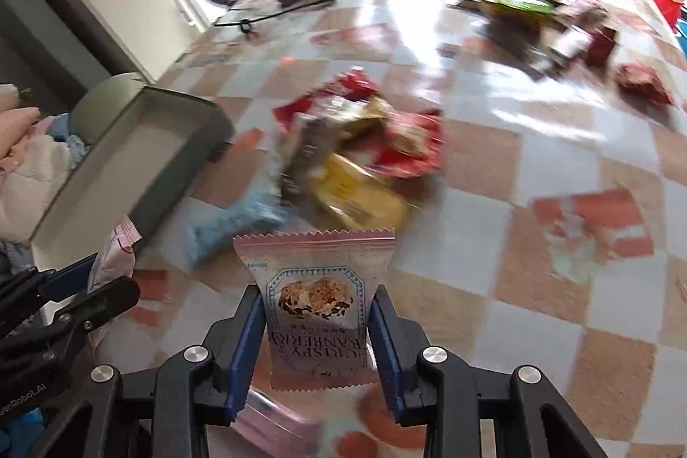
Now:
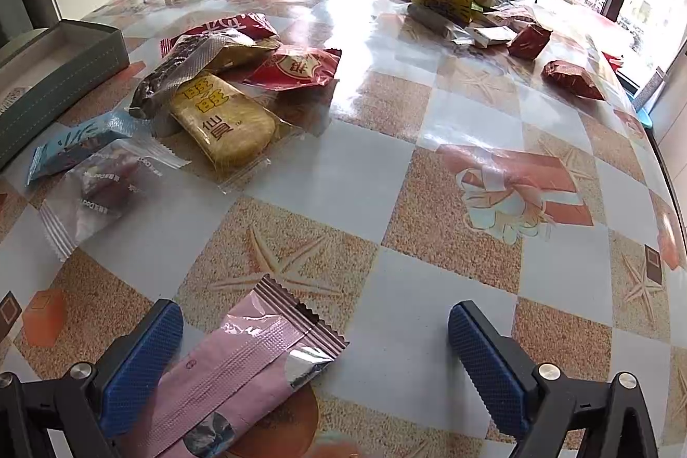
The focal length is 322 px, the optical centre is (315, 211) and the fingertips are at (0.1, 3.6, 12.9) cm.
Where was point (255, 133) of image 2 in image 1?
[391, 218]
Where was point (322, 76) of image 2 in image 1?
[432, 148]
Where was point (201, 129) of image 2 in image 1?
[346, 216]
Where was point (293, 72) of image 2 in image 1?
[408, 150]
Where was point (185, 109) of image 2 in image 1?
[328, 199]
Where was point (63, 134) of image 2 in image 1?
[212, 218]
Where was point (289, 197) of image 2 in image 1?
[421, 266]
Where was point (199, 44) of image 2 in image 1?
[321, 129]
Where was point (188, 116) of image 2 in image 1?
[334, 206]
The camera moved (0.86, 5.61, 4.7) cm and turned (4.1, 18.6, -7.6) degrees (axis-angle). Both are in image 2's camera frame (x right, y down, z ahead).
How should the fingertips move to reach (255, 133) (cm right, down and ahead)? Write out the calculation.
Same point in image 1: (391, 218)
Lens distortion: small
Without the rotation = (391, 218) rotated by (-4.1, -18.6, 7.6) degrees = (282, 244)
Shift in y = 244 - 133 = 111 px
Pixels from centre = 244 - 211 = 33 px
Depth = (focal length · move down - pixels from centre · move ahead) / shift = (322 · 5.61 - 33 · 4.7) / 111 = (1806.42 - 155.1) / 111 = 1651.32 / 111 = 14.9 cm
Right of the camera ≈ -2.9 cm
Down from the camera ≈ -3.8 cm
Offset = (right, down, depth) - fingertips = (-2.9, -3.8, 14.9) - (0.1, 3.6, 12.9) = (-3.0, -7.4, 2.0) cm
Would closing now pinch that exact spot? no
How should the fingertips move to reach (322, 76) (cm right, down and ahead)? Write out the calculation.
Same point in image 1: (432, 148)
Lens distortion: small
Without the rotation = (432, 148) rotated by (-4.1, -18.6, 7.6) degrees = (328, 183)
Shift in y = 183 - 76 = 107 px
Pixels from centre = 183 - 211 = -28 px
Depth = (focal length · move down - pixels from centre · move ahead) / shift = (322 · 5.61 - (-28) · 4.7) / 107 = (1806.42 - (-131.6)) / 107 = 1938.02 / 107 = 18.1 cm
Right of the camera ≈ 0.4 cm
Down from the camera ≈ -8.1 cm
Offset = (right, down, depth) - fingertips = (0.4, -8.1, 18.1) - (0.1, 3.6, 12.9) = (0.3, -11.7, 5.2) cm
Would closing now pinch that exact spot? no
